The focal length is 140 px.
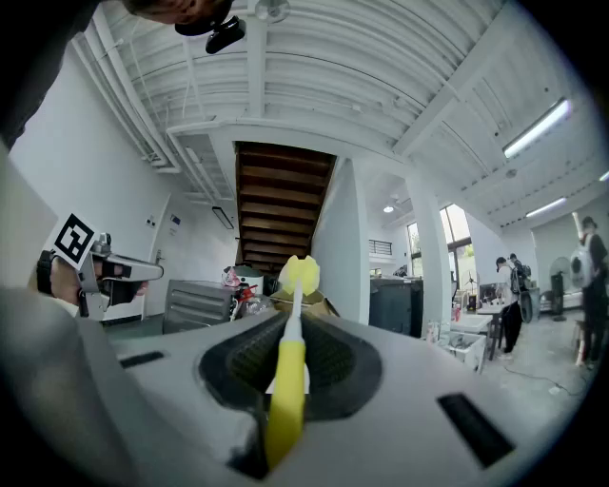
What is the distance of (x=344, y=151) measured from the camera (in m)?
1.402

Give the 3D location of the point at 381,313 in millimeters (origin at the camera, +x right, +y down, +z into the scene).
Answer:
(772, 649, 1139)

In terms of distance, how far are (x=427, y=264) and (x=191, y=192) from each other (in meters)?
3.803

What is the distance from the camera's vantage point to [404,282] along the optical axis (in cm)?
124.3

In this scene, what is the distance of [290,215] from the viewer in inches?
84.30

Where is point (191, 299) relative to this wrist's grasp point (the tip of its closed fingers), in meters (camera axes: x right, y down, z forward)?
(-0.715, 0.330, 0.709)

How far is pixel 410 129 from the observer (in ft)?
3.601

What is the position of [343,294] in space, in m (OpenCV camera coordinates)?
(0.469, 0.518, 1.366)

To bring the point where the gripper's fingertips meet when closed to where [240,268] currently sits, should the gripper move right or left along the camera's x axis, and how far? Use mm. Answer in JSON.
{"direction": "left", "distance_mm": 678}

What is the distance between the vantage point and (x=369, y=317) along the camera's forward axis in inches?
48.46

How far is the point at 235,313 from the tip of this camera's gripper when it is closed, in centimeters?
95.7

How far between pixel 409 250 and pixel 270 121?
18.516ft

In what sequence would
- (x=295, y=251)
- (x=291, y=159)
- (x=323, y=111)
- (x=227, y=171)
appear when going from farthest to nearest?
(x=295, y=251)
(x=227, y=171)
(x=291, y=159)
(x=323, y=111)

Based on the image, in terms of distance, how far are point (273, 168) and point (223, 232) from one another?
2.954 metres

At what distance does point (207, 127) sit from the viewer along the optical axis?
105.6 centimetres

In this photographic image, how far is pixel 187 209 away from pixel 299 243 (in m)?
2.402

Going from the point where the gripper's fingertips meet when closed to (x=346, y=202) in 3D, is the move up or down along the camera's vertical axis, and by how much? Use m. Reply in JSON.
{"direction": "up", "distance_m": 0.522}

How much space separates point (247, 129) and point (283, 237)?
5.584 ft

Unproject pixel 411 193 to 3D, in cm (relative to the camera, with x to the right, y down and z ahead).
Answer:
(146.5, -63.9, 150.7)

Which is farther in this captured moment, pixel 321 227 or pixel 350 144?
pixel 321 227

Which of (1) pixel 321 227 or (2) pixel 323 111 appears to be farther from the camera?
(1) pixel 321 227

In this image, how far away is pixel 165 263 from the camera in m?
1.958

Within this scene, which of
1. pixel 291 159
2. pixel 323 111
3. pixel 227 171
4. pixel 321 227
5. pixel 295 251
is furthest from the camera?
pixel 295 251

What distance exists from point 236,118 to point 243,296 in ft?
5.282

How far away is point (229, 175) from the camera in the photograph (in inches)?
73.64

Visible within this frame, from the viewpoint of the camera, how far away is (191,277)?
2.757m
